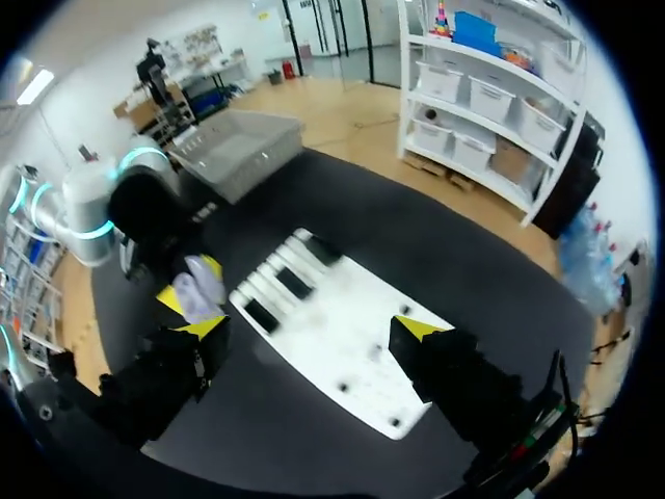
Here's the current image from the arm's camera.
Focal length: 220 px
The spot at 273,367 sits 0.241 meters from the camera.
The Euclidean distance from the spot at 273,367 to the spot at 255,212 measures 0.266 meters.
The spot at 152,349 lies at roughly 0.055 meters from the camera.
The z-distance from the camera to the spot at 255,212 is 0.390 meters.
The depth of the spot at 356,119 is 1.982 meters.
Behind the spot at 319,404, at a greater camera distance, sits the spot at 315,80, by 2.747 meters.
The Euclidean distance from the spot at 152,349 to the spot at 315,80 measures 4.003 meters.
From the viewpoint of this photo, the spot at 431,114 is 1.077 meters away.
